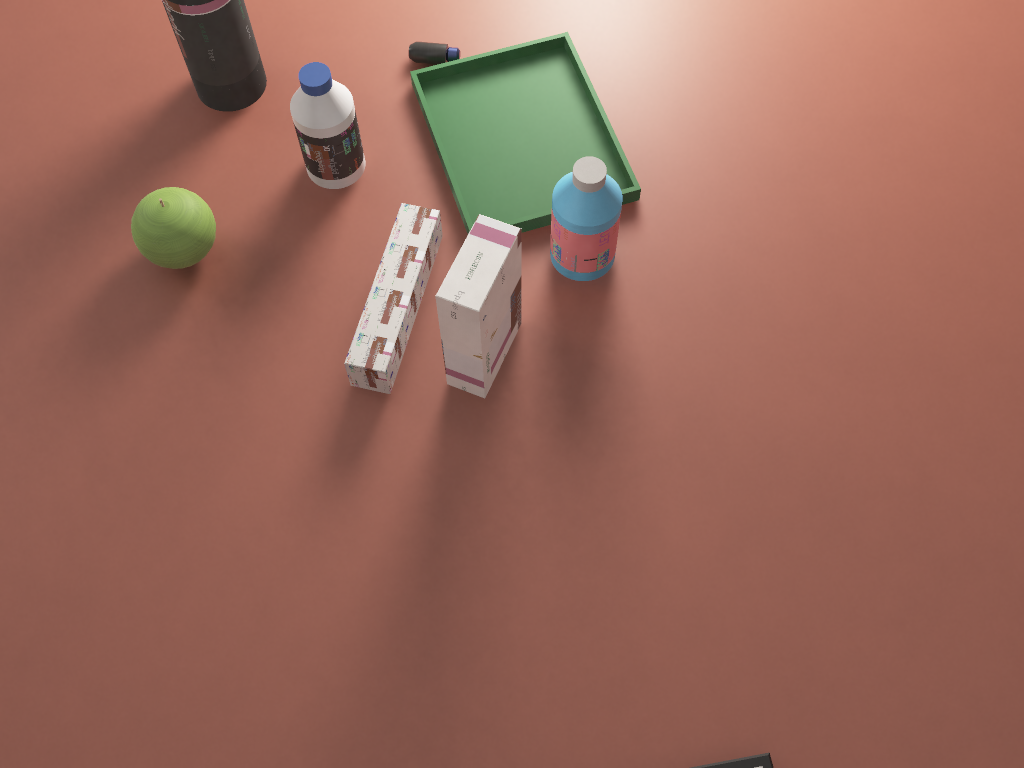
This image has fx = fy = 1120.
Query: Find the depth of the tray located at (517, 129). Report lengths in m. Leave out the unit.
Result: 1.178
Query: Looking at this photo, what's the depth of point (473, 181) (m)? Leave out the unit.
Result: 1.148
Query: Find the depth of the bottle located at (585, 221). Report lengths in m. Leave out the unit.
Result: 1.012
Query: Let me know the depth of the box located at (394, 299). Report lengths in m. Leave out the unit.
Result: 1.036
